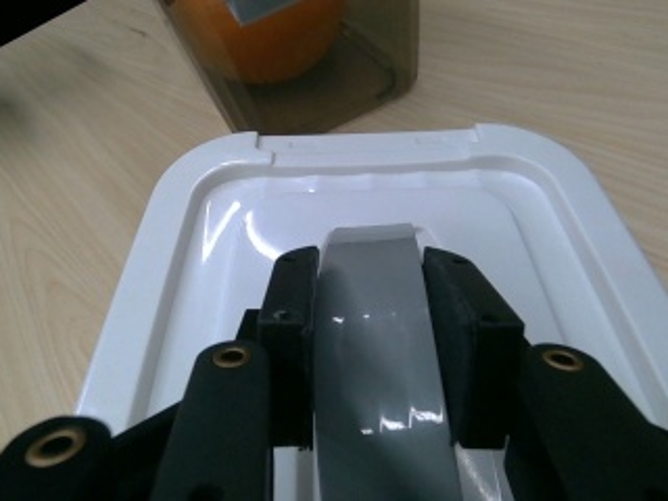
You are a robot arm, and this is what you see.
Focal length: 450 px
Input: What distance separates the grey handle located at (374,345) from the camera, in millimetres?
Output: 83 mm
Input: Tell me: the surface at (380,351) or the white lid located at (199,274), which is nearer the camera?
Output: The surface at (380,351)
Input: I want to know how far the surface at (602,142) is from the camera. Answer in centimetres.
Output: 23.4 cm
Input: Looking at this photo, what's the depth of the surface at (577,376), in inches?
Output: 2.6 in
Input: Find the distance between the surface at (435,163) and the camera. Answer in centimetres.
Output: 17.4 cm
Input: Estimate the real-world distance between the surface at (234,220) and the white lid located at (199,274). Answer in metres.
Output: 0.026 m
